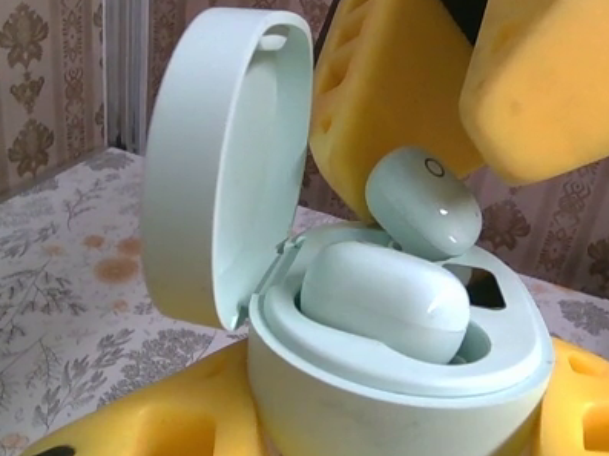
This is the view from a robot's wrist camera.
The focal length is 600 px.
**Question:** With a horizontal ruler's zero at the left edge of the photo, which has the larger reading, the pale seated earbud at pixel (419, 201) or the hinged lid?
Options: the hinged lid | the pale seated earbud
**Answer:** the pale seated earbud

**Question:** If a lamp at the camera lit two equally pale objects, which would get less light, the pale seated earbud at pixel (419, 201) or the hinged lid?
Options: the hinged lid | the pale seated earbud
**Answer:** the pale seated earbud

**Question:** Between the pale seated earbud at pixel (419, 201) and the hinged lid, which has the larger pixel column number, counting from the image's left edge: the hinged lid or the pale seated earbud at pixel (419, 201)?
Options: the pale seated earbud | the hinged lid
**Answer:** the pale seated earbud

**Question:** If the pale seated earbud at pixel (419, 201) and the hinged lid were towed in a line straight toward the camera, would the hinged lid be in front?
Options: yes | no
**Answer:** yes

